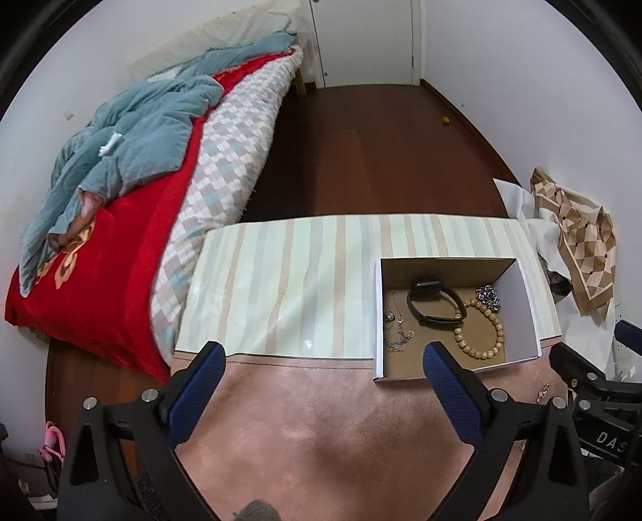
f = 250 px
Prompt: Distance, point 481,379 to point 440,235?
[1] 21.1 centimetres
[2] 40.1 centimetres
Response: 1

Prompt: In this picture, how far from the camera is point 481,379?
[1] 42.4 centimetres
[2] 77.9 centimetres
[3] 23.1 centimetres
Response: 3

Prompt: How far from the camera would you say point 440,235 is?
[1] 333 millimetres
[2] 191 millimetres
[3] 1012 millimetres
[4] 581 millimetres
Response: 1

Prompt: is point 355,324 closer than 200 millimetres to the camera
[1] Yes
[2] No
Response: 2

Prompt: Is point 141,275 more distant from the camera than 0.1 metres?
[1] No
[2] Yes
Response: 2

